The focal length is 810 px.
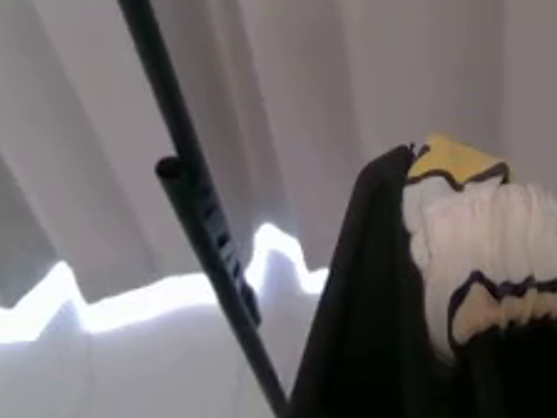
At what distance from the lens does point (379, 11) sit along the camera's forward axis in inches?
39.60

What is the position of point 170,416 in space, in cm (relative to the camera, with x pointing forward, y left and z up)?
(136.8, 17.4, -34.4)

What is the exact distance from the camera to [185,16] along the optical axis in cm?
108.7

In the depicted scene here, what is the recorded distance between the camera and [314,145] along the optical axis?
122.7 cm

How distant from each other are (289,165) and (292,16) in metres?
0.284

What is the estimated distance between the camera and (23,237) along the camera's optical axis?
1.458 meters

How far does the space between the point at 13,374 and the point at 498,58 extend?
3.241ft

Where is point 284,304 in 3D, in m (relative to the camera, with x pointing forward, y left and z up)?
(1.438, -0.016, -0.169)

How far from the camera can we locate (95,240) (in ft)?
4.681

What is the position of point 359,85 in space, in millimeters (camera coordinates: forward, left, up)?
(1119, -115, 170)

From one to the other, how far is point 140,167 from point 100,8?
293mm

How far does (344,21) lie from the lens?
3.431 ft

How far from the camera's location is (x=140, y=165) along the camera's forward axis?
4.167ft

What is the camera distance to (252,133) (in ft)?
4.144

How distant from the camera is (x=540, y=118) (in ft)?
3.565

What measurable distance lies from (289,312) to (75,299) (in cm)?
40.3
